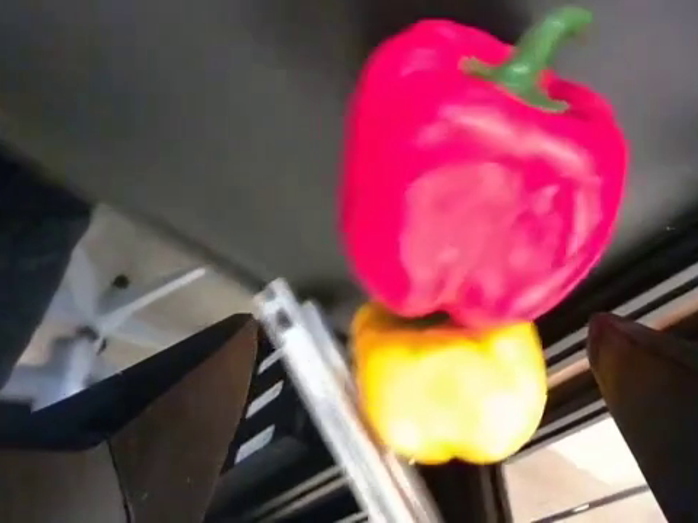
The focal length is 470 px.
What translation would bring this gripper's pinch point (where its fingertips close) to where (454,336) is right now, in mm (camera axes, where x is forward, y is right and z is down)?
(60, 18, 8)

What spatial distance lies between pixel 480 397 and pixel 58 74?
0.634 feet

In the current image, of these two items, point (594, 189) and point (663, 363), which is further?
point (594, 189)

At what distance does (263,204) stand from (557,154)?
13.3 cm

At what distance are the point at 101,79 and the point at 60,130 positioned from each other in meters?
0.03

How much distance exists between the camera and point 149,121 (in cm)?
19.1

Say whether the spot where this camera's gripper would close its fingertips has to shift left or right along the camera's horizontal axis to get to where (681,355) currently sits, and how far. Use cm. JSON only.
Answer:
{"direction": "right", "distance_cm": 3.8}

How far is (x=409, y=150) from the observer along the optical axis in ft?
0.39

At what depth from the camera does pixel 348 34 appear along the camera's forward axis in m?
0.16

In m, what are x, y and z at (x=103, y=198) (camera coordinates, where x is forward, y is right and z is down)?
(0.212, -0.104, -0.027)

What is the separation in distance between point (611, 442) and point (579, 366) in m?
0.09

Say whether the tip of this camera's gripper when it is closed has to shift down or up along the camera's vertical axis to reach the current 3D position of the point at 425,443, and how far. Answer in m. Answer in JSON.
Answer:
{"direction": "down", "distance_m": 0.051}

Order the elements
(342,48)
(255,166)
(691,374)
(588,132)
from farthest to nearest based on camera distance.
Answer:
(255,166), (342,48), (588,132), (691,374)

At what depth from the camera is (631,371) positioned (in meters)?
0.09

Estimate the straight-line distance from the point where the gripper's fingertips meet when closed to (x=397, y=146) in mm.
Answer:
50

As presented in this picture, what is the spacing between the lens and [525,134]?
0.366ft

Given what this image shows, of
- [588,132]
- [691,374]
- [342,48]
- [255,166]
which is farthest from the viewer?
[255,166]

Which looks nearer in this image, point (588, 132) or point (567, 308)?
point (588, 132)

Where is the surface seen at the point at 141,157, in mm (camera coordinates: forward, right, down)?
(202, -84, -43)

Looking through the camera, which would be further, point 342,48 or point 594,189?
point 342,48

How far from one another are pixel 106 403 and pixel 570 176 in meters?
0.11

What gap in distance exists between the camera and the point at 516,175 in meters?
0.12

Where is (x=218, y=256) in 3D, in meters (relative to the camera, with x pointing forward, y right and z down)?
(0.229, -0.060, -0.002)

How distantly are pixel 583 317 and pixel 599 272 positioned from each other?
2.4cm

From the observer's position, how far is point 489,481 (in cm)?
21.7

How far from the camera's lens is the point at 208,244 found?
0.740ft

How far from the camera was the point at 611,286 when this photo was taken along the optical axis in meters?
0.21
